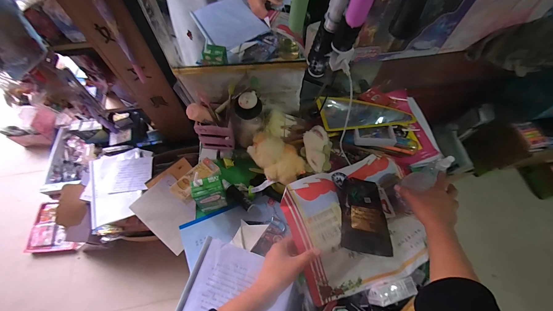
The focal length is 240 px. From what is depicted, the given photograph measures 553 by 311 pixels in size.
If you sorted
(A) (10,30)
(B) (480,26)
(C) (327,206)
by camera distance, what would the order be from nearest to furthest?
(C) (327,206) → (A) (10,30) → (B) (480,26)

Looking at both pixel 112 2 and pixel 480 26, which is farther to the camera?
pixel 480 26

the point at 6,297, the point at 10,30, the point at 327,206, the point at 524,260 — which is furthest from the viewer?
the point at 524,260

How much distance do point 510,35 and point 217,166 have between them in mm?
959

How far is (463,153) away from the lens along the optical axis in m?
1.10

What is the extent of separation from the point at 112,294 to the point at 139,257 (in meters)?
0.21

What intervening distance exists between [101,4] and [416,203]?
2.772ft

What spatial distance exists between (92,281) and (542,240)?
228.3 cm

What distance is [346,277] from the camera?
1.545 feet

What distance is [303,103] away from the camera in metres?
0.68

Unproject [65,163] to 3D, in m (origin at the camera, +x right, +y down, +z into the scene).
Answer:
(-1.181, 0.047, 1.360)

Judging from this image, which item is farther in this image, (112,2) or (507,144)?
(507,144)

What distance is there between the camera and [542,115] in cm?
103.2

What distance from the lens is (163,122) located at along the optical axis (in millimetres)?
1078

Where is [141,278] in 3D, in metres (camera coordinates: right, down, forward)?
(-0.676, 0.619, 1.217)

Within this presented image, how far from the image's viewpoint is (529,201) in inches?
51.80

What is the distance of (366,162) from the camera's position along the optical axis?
571 millimetres

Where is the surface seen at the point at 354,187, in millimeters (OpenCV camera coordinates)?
(166, 67, 516)

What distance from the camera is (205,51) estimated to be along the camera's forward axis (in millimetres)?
707

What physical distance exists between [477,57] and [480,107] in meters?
0.54

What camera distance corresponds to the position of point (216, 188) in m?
0.51

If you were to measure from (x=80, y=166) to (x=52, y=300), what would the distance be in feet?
2.15

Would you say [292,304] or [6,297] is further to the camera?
[6,297]
